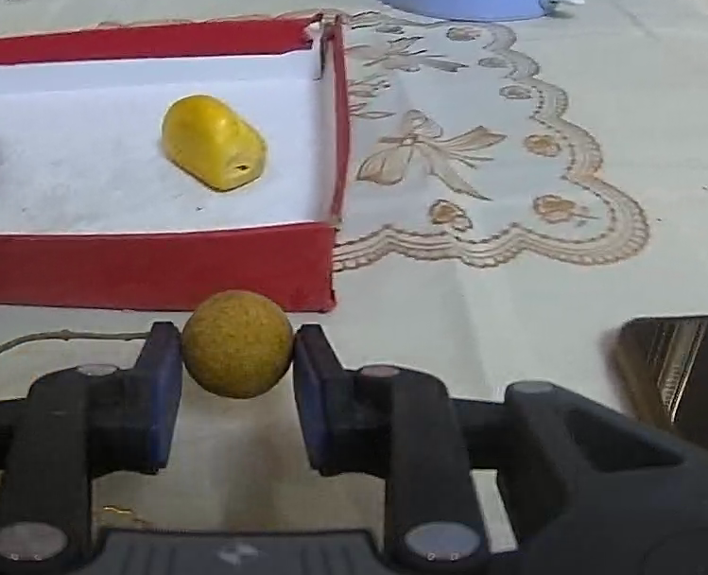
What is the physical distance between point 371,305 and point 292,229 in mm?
42

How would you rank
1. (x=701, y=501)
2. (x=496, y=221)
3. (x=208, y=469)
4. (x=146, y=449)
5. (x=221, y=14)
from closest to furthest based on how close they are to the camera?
(x=701, y=501) < (x=146, y=449) < (x=208, y=469) < (x=496, y=221) < (x=221, y=14)

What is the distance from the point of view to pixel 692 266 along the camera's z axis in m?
0.253

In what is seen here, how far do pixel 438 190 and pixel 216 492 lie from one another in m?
0.164

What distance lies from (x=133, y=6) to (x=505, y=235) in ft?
1.243

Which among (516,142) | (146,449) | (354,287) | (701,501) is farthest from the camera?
(516,142)

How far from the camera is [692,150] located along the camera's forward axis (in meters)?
0.323

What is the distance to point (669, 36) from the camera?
456mm

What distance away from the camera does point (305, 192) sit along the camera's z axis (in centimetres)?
28.6

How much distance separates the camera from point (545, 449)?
7.9 cm

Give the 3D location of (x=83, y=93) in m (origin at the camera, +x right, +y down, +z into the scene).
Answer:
(-0.149, -0.106, 0.359)

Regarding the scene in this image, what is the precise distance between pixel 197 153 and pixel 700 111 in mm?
279

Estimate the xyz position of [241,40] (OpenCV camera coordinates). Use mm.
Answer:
(-59, -132, 358)

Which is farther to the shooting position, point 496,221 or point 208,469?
point 496,221

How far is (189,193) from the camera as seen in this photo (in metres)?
0.287

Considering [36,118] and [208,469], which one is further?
[36,118]

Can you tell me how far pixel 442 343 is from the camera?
22.2 cm

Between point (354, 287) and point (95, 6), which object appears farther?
point (95, 6)

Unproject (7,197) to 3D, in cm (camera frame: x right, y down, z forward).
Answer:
(-15.1, -3.6, 28.0)

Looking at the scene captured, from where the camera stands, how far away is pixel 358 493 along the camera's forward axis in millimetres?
178

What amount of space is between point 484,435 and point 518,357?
0.127 meters

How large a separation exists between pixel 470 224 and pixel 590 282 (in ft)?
0.178

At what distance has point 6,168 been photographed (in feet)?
0.978
